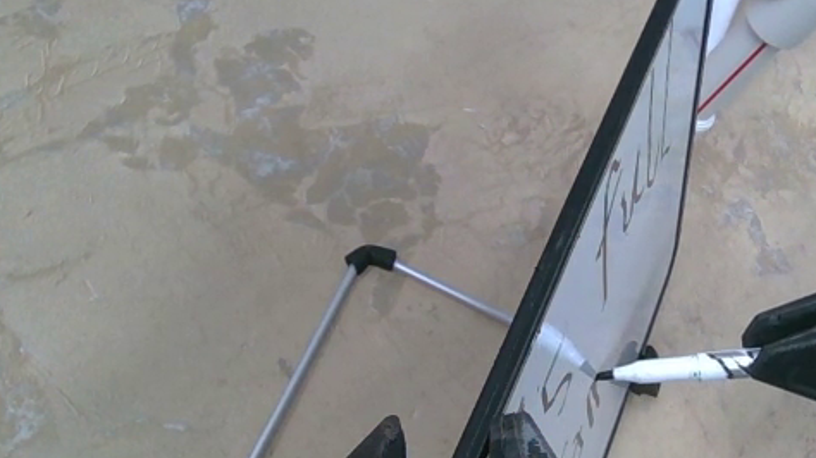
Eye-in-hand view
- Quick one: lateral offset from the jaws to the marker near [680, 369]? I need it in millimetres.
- Right 71mm
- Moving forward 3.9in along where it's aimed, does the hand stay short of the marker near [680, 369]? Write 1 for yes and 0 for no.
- 0
